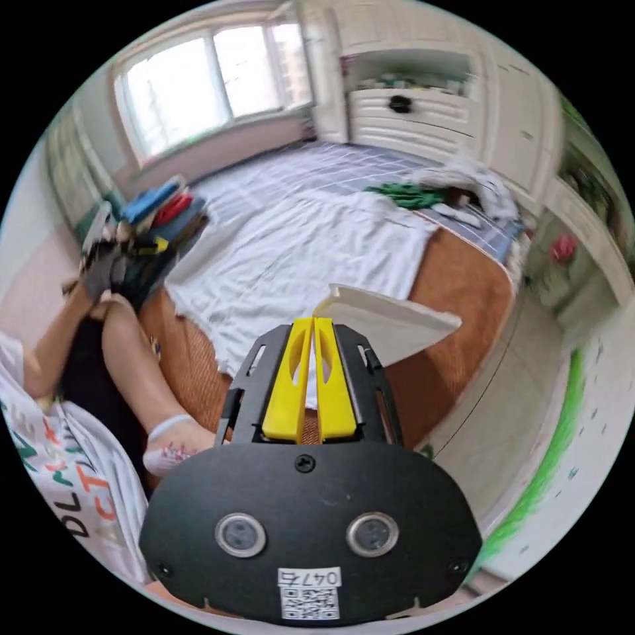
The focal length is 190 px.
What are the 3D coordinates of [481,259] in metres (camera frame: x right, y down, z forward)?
(0.636, -0.252, 0.542)

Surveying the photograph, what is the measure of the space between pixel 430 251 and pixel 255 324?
0.634 m

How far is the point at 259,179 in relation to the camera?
115.2cm

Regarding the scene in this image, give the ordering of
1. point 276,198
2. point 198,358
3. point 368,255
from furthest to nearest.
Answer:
point 276,198, point 368,255, point 198,358

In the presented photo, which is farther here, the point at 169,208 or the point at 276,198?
the point at 276,198

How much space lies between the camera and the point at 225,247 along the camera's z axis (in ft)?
2.199

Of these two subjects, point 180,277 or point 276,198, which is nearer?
point 180,277

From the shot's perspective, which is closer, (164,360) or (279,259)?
(164,360)

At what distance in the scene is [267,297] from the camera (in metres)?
0.504

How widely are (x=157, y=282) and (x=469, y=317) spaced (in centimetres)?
113.5

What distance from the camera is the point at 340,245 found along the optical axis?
60.2cm

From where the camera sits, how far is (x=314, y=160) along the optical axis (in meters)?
1.323

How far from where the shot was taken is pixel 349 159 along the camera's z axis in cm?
127.7

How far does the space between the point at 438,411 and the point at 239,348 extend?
18.71 inches

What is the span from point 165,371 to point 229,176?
1893 mm

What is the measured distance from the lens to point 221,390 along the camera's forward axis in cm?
37.9

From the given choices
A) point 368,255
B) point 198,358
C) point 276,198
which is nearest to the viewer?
point 198,358

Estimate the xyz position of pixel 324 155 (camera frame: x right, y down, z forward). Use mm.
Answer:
(49, -1670, 1410)

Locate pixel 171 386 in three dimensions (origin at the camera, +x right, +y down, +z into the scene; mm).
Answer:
(-391, 165, 385)

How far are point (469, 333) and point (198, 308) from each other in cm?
77.5

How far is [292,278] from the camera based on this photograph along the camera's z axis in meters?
0.541

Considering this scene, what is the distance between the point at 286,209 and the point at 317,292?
583 millimetres

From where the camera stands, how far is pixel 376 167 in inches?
44.94
